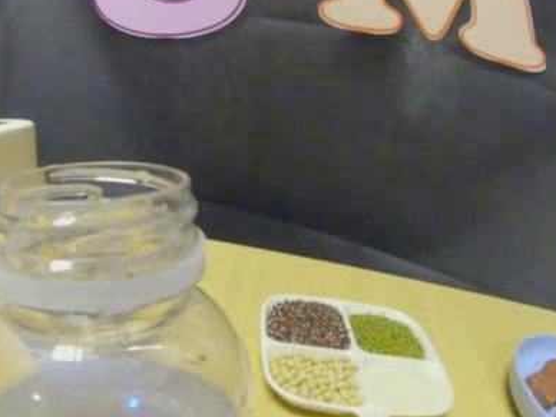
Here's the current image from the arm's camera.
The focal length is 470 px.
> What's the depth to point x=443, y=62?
About 613 mm
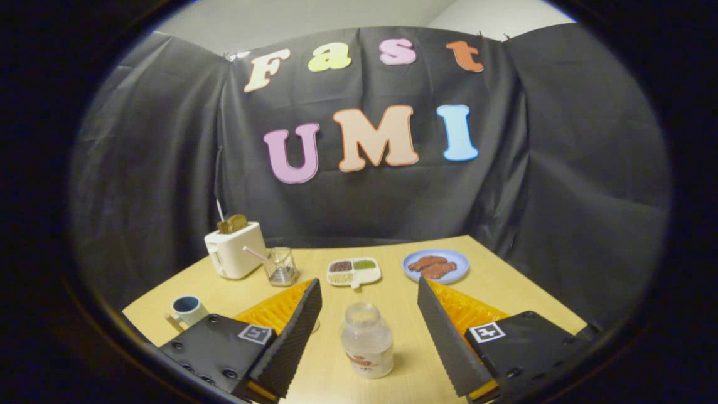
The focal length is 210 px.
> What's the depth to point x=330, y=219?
About 963 mm
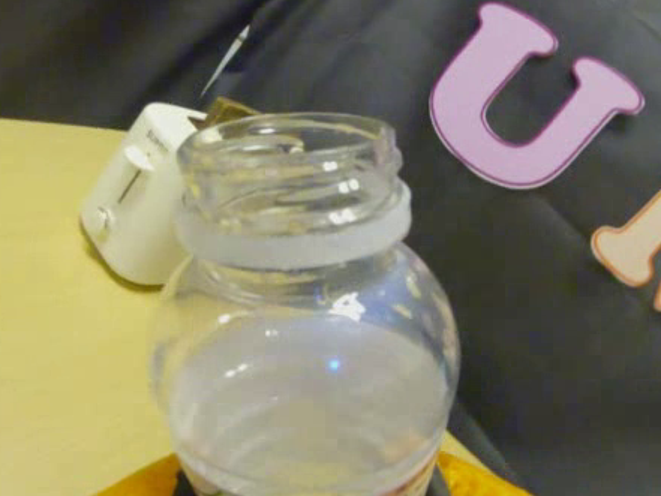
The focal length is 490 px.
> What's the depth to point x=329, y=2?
About 966 mm
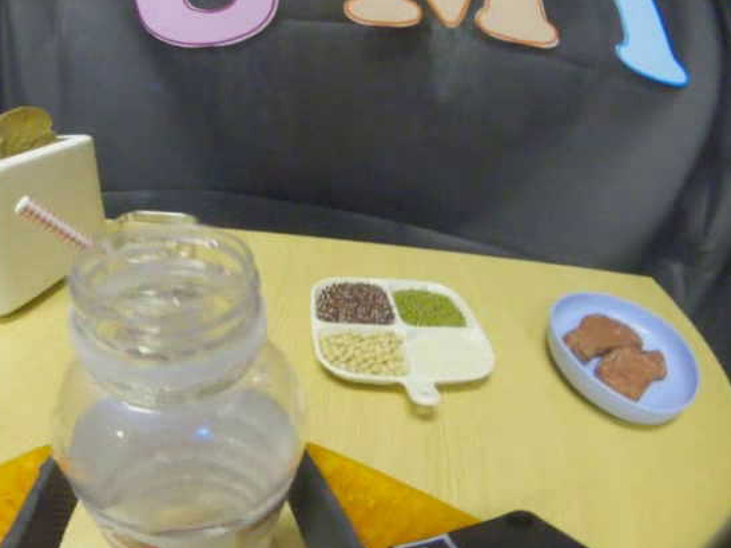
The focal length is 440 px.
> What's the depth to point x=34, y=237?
About 352 mm
